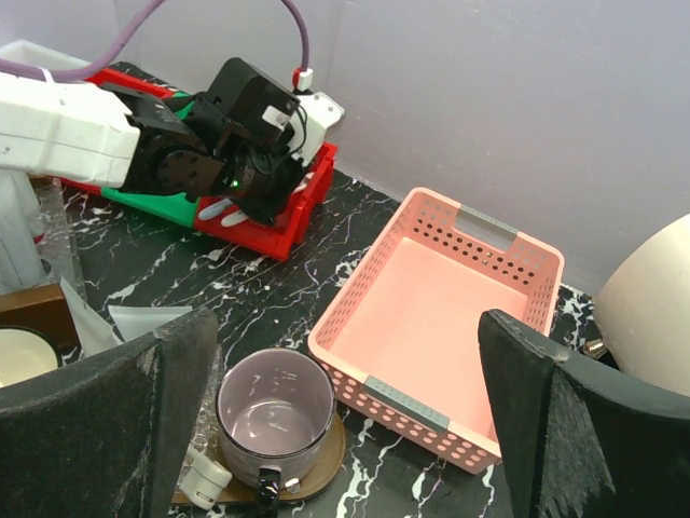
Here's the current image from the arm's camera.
Q1. Camera-to-purple mug at (272, 414) range (centimeters)?
A1. 41.7

Q2. What's the depth of the small white tube at (199, 479) in this frame (centimeters)?
A2. 25.2

Q3. In this picture, how far from the camera is the brown block at (28, 308) (centimeters)?
A3. 41.0

Q4. Estimate the distance between the camera and pixel (521, 458). (in centimeters)
A4. 10.7

Q5. The brown block at (28, 308) and the purple mug at (272, 414): distance (centimeters)?
A5. 22.7

Q6. How much is the distance from pixel (651, 346) to the small white tube at (199, 479) (centimeters)?
A6. 42.2

Q7. By how much does the camera's distance to pixel (370, 423) exceed its distance to pixel (562, 462) (centimeters)?
A7. 38.3

